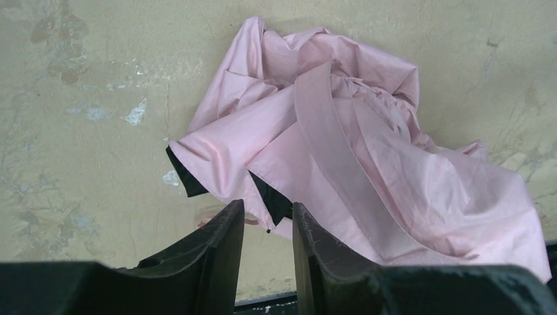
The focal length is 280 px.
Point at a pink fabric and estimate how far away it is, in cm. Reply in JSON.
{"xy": [304, 121], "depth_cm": 18.3}
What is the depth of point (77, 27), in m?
0.24
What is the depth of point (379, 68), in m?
0.24
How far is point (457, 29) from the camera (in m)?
0.26
